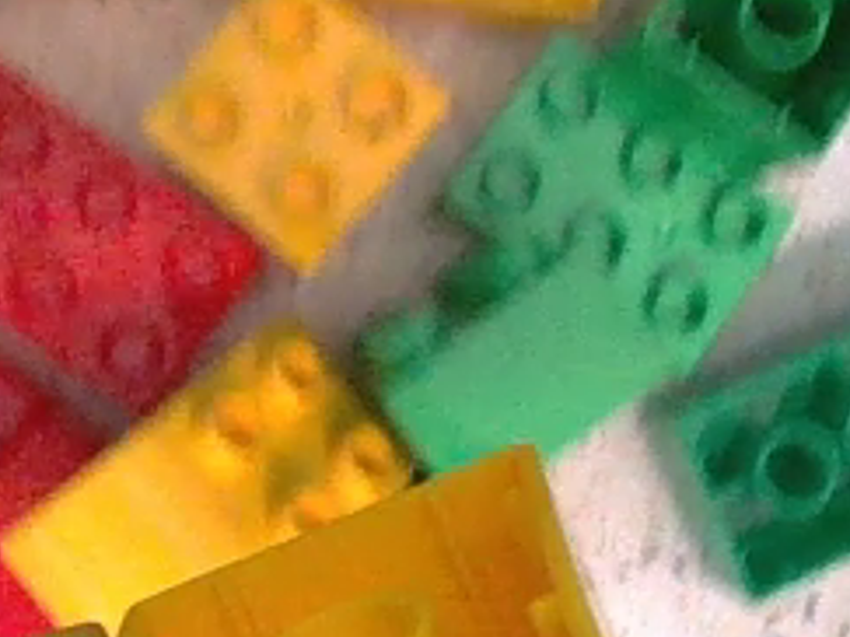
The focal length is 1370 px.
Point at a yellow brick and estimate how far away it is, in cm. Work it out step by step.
Location: (295, 117)
Endpoints: (222, 200), (373, 26)
Span in pixels = √((373 - 222)² + (200 - 26)²) = 230 px
True span ≈ 3.2 cm
Distance from the camera = focal length · true span / span in pixels = 1370 · 3.2 / 230 = 19.1 cm
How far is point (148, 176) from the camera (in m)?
0.205
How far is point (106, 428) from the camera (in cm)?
21.6
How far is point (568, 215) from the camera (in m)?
0.211
